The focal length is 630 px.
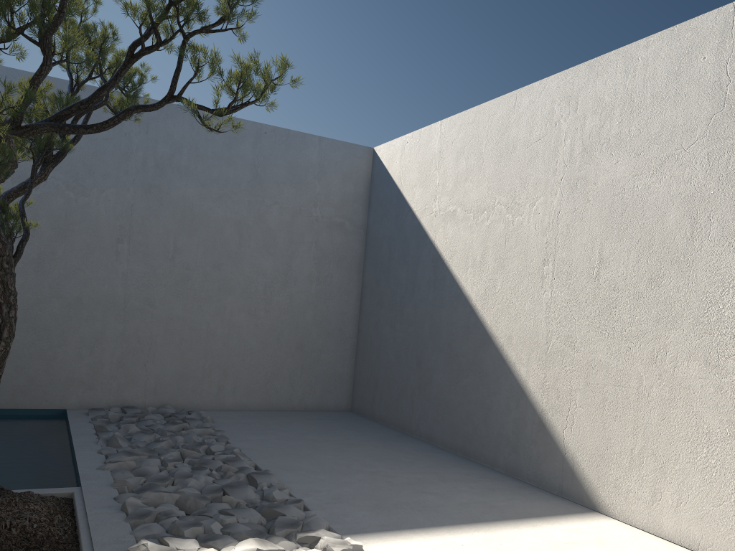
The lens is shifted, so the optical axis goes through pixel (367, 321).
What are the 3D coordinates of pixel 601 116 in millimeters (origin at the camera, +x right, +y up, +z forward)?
(1437, 1257, 3893)

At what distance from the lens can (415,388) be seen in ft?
18.2

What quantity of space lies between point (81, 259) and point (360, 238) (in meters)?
2.67

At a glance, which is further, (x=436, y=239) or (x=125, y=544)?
(x=436, y=239)

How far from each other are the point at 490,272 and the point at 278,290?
91.4 inches

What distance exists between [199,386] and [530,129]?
3646 mm

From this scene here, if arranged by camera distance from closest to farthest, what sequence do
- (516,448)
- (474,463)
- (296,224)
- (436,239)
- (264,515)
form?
(264,515)
(516,448)
(474,463)
(436,239)
(296,224)

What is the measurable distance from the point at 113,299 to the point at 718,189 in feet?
15.2

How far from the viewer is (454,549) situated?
2.90m

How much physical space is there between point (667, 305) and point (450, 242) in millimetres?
2144

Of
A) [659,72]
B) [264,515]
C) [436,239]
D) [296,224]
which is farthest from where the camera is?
[296,224]

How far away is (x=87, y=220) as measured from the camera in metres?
5.41

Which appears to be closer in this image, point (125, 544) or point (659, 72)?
point (125, 544)

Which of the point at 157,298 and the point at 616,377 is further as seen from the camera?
the point at 157,298

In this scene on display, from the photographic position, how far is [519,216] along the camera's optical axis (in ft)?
14.8

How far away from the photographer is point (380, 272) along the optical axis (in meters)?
6.28

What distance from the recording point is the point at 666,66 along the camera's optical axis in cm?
350

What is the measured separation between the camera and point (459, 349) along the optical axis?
502 centimetres

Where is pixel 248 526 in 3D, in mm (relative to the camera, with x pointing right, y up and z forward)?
(-552, -955, 2949)

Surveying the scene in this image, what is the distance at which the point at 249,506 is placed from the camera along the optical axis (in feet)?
10.7

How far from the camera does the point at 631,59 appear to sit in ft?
12.2

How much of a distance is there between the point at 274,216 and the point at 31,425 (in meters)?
2.79

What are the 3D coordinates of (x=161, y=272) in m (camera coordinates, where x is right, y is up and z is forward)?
(-1.85, 0.44, 5.71)
